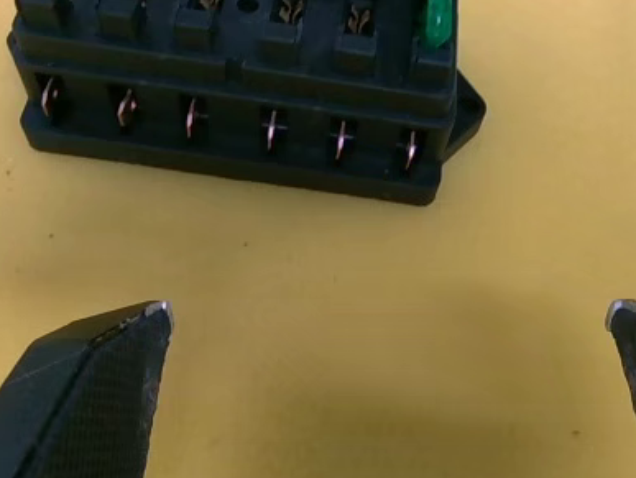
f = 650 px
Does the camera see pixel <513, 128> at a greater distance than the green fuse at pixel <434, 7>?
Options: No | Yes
Yes
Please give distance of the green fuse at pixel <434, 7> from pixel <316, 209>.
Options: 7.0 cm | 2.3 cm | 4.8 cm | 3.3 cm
4.8 cm
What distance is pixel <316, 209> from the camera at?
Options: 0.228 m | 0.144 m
0.144 m
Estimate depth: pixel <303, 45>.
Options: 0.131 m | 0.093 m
0.131 m
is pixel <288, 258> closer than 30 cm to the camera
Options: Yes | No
Yes
